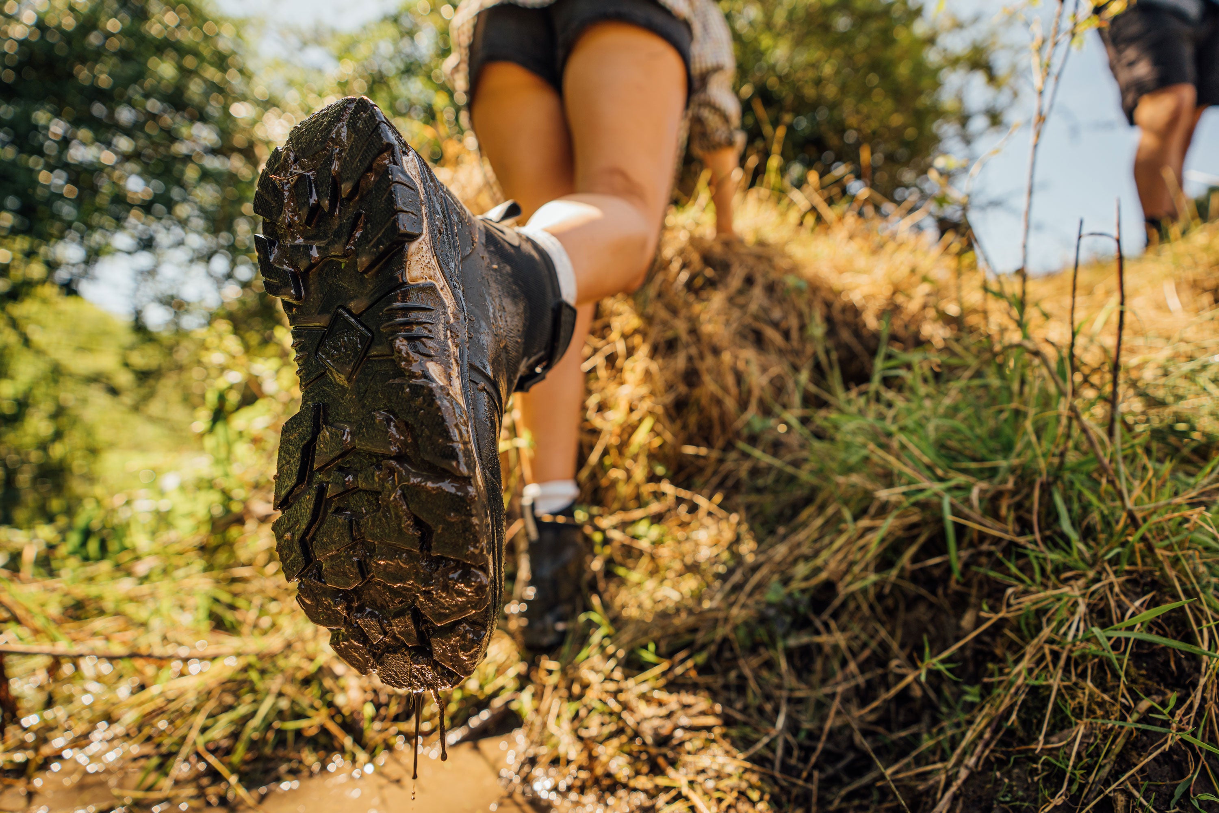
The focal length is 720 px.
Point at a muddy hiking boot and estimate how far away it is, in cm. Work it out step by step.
Pixel: (396, 392)
Endpoints: (372, 104), (416, 689)
Apparent size = √((416 − 372)² + (689 − 104)²) = 587 px
True size ≈ 28.2 cm
Depth = focal length × true size / apparent size = 720 × 28.2 / 587 = 34.6 cm
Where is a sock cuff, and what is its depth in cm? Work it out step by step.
Pixel: (555, 259)
Endpoints: (534, 226), (574, 306)
Apparent size = √((574 − 534)² + (306 − 226)²) = 89 px
True size ≈ 5.5 cm
Depth = focal length × true size / apparent size = 720 × 5.5 / 89 = 44.5 cm
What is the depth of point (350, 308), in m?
0.346
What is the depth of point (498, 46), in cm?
57.8
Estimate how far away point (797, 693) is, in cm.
50.4
